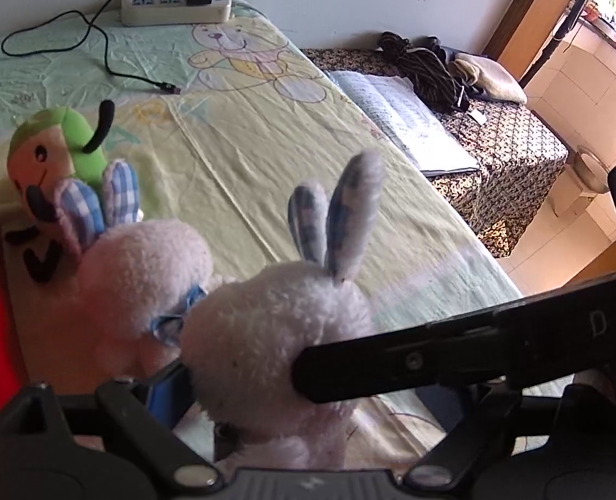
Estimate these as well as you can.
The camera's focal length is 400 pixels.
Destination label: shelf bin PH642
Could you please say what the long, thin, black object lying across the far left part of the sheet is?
A cable

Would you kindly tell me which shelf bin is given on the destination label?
PH642

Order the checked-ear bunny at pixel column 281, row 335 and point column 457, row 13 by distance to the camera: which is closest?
The checked-ear bunny at pixel column 281, row 335 sits closer.

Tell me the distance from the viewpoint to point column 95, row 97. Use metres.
About 0.373 metres from the camera.

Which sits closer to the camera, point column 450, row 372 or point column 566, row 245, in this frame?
Point column 450, row 372 is closest.

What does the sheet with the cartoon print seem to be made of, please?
Fabric

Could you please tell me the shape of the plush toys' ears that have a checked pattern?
Long and rounded

